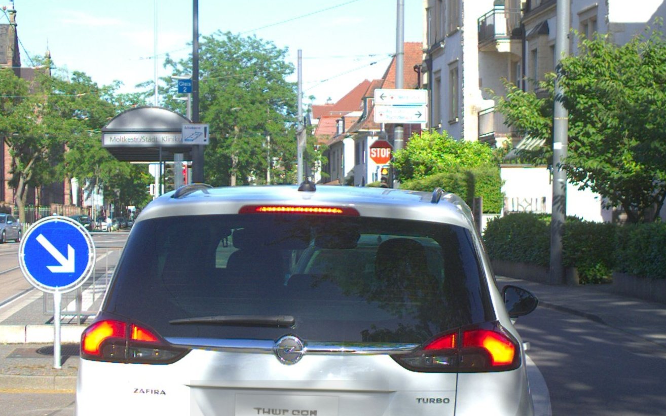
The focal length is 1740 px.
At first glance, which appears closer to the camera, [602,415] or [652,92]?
[602,415]

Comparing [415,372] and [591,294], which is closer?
[415,372]

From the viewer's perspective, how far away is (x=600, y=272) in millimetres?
34338

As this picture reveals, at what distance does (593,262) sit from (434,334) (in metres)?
28.5

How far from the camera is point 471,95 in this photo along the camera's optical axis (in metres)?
69.5

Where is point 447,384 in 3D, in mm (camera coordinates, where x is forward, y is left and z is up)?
(6189, -409, -624)

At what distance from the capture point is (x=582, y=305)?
92.1ft

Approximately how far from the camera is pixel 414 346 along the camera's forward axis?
6.20 meters

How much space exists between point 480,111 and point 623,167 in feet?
107

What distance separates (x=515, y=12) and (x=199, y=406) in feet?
192

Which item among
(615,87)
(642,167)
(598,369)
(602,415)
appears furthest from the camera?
(642,167)

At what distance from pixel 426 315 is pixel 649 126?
24640 mm

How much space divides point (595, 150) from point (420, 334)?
29.2m

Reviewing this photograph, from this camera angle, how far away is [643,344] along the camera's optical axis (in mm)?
21223

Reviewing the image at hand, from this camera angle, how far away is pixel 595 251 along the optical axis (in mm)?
34374

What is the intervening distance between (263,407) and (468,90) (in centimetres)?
6455

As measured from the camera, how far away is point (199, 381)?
20.5 feet

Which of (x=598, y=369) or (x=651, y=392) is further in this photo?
(x=598, y=369)

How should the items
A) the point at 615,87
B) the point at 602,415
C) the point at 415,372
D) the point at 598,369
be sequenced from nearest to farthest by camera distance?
the point at 415,372 < the point at 602,415 < the point at 598,369 < the point at 615,87

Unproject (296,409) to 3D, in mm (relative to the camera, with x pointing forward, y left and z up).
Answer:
(6256, 130, -722)

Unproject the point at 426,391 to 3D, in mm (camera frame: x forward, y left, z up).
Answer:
(6223, -333, -653)

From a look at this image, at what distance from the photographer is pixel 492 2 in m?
67.2

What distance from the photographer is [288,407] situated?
6.31 meters
